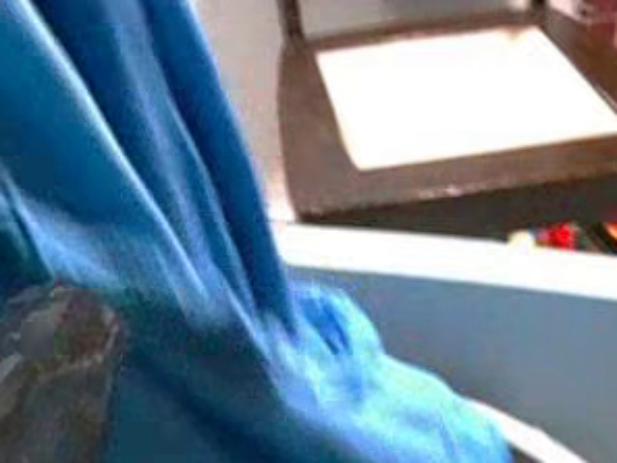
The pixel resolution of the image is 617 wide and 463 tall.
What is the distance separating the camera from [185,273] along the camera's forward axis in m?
0.12

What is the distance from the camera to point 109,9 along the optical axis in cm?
12.0

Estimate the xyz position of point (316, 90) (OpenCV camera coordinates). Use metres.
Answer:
(0.010, -0.156, 0.959)

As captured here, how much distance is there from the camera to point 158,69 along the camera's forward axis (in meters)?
0.13

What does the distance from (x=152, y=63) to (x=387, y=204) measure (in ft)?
2.18

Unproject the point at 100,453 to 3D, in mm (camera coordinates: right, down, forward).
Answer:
(-23, 25, 93)

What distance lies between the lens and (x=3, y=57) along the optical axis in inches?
4.23

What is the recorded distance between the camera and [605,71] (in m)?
0.94

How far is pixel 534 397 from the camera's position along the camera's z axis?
1.269 ft

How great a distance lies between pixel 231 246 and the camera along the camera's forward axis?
140 mm

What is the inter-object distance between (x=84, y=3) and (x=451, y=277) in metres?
0.27

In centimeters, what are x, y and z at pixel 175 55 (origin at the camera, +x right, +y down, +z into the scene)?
(-2.0, -2.7, 13.2)

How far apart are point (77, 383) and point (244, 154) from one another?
6.7 cm

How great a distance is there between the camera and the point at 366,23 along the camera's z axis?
1.18 m

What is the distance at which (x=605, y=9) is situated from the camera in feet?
3.92

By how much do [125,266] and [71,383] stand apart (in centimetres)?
3.8
